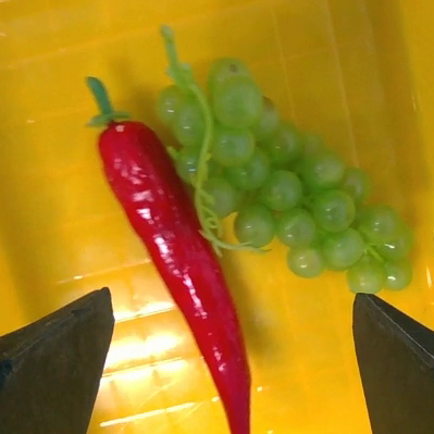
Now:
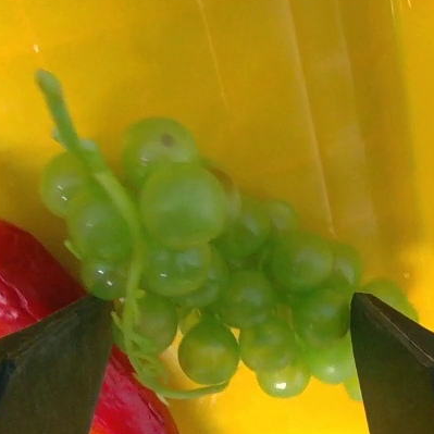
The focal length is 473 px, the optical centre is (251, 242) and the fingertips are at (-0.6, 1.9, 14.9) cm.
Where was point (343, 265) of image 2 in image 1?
[354, 181]
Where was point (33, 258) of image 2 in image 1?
[157, 147]
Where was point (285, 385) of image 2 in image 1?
[306, 266]
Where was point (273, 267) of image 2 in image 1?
[303, 174]
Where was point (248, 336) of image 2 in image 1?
[282, 218]
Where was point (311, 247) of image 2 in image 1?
[329, 158]
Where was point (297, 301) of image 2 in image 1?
[317, 196]
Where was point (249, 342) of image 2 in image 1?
[282, 222]
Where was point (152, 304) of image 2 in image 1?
[220, 180]
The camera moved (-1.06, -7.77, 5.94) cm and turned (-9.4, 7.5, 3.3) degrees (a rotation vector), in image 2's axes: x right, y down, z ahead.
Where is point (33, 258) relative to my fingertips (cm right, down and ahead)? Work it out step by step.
Match in image 1: (157, 147)
Lens distortion: small
Corrected for the turn = (157, 147) rotated by (9.4, -7.5, -3.3) degrees = (76, 65)
Disparity in y = 65 - 258 = -193 px
Pixels from centre = 65 - 242 = -177 px
Depth = (focal length × move down - pixels from centre × move ahead) / disparity = (473 × (-7.77) - (-177) × 5.94) / (-193) = (-3675.21 - (-1051.38)) / (-193) = -2623.83 / (-193) = 13.6 cm
Right of the camera = (x - centre x) × depth / focal length = (33 - 251) × 13.6 / 473 = -6.3 cm
Down from the camera = (y - centre y) × depth / focal length = (258 - 242) × 13.6 / 473 = 0.5 cm
Offset = (right, down, depth) - fingertips = (-6.3, 0.5, 13.6) - (-0.6, 1.9, 14.9) = (-5.7, -1.4, -1.3) cm
If I closed now, would that point be between the fingertips? no
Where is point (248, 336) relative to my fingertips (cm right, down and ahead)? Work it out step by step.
Match in image 1: (282, 218)
Lens distortion: small
Corrected for the turn = (282, 218) rotated by (9.4, -7.5, -3.3) degrees = (216, 139)
Disparity in y = 139 - 336 = -197 px
Pixels from centre = 139 - 242 = -103 px
Depth = (focal length × move down - pixels from centre × move ahead) / disparity = (473 × (-7.77) - (-103) × 5.94) / (-197) = (-3675.21 - (-611.82)) / (-197) = -3063.39 / (-197) = 15.6 cm
Right of the camera = (x - centre x) × depth / focal length = (248 - 251) × 15.6 / 473 = -0.1 cm
Down from the camera = (y - centre y) × depth / focal length = (336 - 242) × 15.6 / 473 = 3.1 cm
Offset = (right, down, depth) - fingertips = (-0.1, 3.1, 15.6) - (-0.6, 1.9, 14.9) = (0.5, 1.2, 0.7) cm
If I closed now, would that point be between the fingertips? maybe
